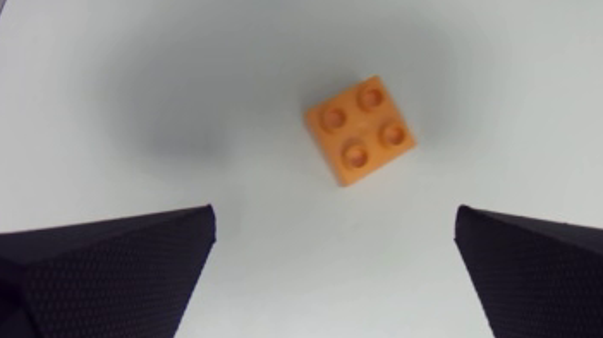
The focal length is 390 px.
[request] Find the true width of the orange brick at <363, 131>. Report lengths in centimetres.
[reply] 3.3 centimeters.
[request] how far away is the orange brick at <363, 131> from the camera in this shot
Report lengths in centimetres.
[reply] 14.5 centimeters.
